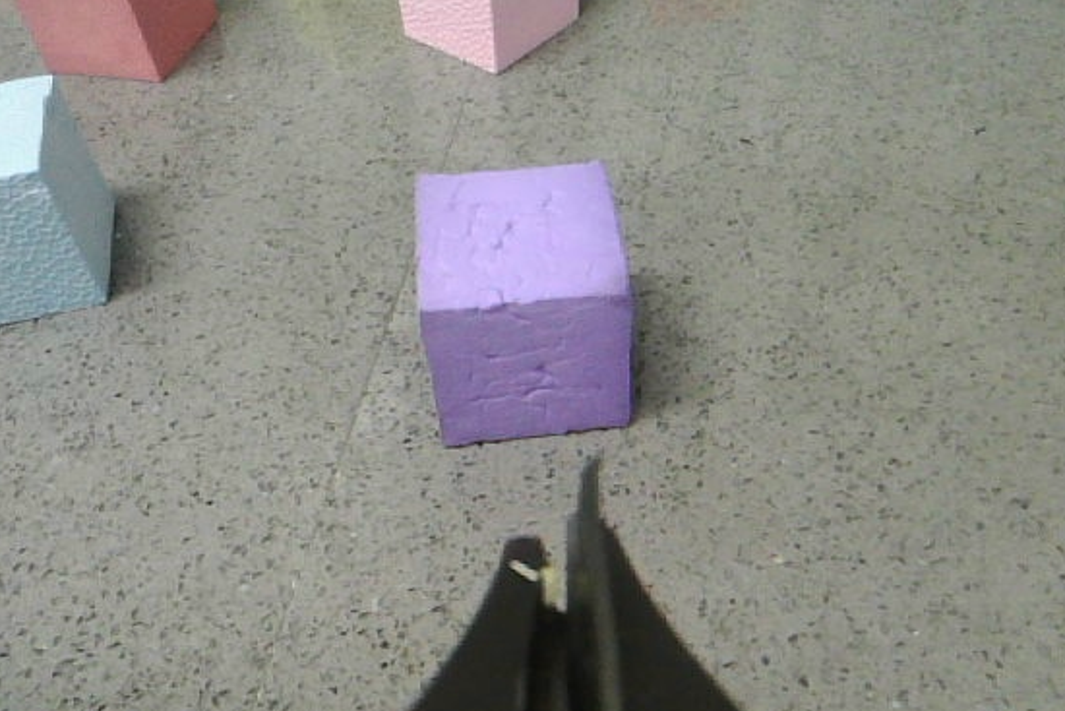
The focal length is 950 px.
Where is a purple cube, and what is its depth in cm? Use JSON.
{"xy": [523, 272], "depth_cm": 26.1}
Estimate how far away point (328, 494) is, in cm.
28.6
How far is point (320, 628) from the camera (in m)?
0.256
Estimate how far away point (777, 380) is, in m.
0.307
